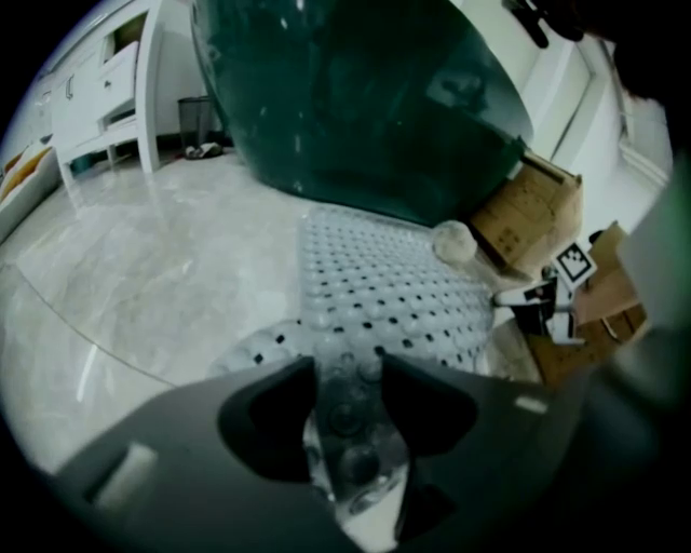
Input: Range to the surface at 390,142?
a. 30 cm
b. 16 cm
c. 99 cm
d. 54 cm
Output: a.
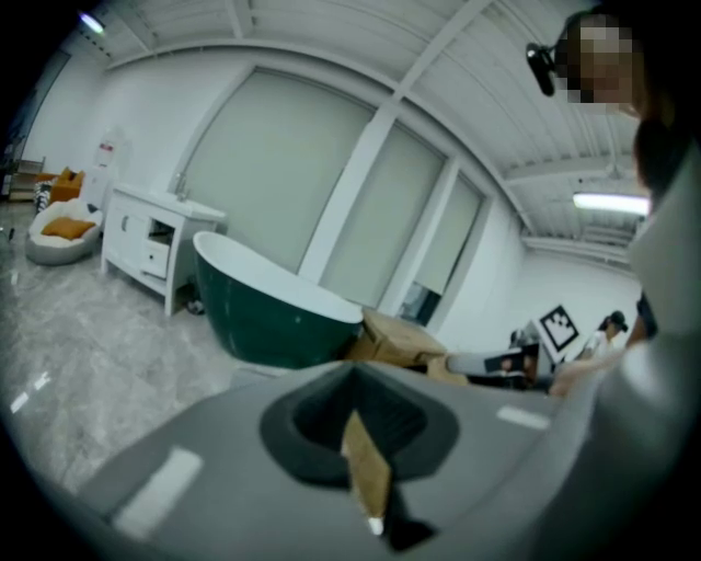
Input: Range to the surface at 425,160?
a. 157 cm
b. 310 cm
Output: a.
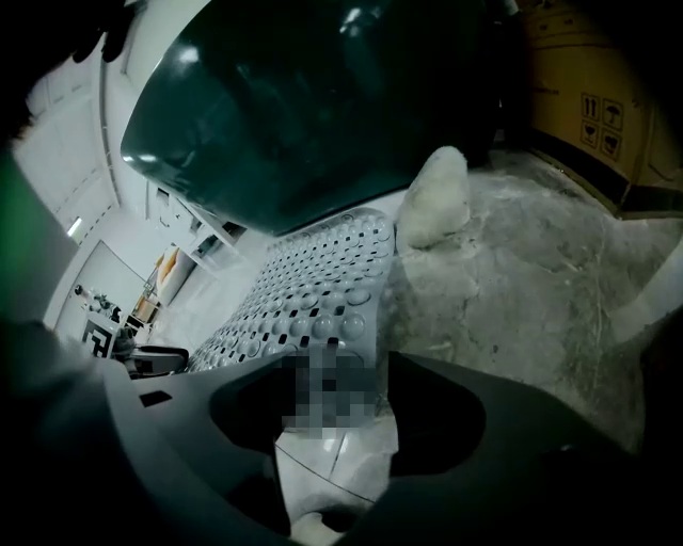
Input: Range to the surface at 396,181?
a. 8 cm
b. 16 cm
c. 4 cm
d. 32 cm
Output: d.
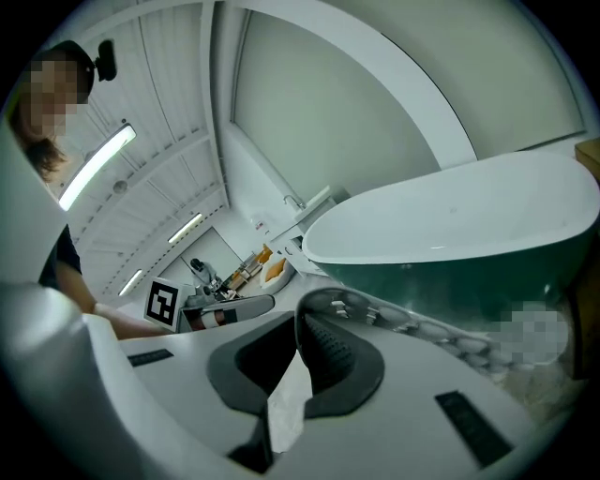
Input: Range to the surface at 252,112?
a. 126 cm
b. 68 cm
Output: a.
